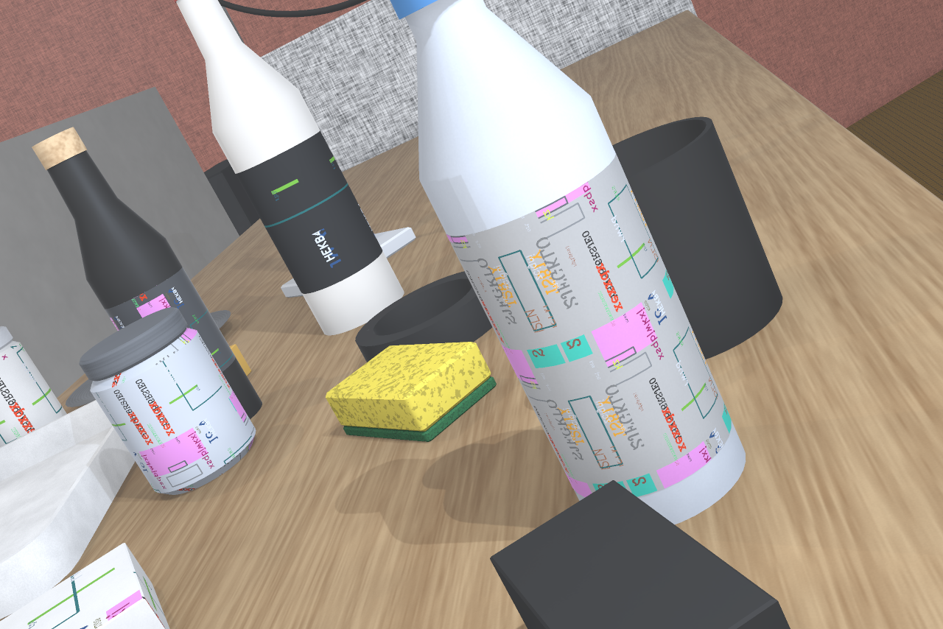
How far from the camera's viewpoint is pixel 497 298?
343mm

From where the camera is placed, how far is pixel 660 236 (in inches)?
17.66

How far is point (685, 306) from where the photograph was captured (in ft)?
1.506

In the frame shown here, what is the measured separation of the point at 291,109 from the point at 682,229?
418 millimetres

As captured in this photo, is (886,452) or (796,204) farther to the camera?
(796,204)

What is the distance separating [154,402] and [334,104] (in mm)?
1353

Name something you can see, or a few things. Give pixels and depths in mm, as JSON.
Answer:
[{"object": "jar", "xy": [169, 402], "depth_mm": 611}]

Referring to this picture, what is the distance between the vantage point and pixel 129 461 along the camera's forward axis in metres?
0.743

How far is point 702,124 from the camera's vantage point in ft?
1.576

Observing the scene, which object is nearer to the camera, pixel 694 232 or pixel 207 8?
pixel 694 232

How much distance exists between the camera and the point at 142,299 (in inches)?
26.57

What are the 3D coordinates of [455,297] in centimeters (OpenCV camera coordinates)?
(-1.1, -1.2, 71.6)

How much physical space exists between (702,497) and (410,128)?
159.5 centimetres

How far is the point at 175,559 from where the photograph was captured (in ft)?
1.777

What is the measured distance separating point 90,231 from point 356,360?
0.201 metres

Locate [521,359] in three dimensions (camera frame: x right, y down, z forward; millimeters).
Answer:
(18, 16, 352)

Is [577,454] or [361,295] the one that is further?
[361,295]

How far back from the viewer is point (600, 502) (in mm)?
320
